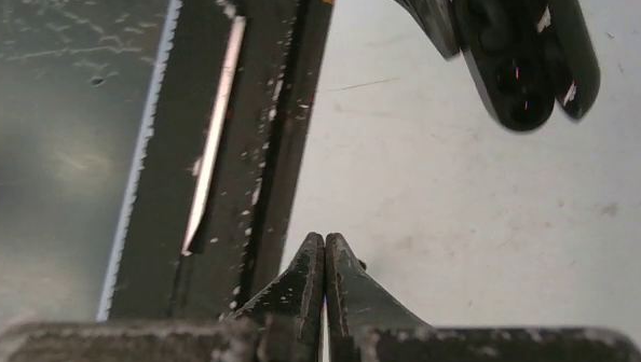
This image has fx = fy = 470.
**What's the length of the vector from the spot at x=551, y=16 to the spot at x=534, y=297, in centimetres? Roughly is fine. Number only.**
29

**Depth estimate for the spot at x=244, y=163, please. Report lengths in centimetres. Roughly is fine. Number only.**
43

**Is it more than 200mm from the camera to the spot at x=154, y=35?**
Yep.

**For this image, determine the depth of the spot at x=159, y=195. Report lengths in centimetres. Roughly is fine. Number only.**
44

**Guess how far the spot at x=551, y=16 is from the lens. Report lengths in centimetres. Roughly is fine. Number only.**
16

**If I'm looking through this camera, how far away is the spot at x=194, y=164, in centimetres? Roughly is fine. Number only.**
44

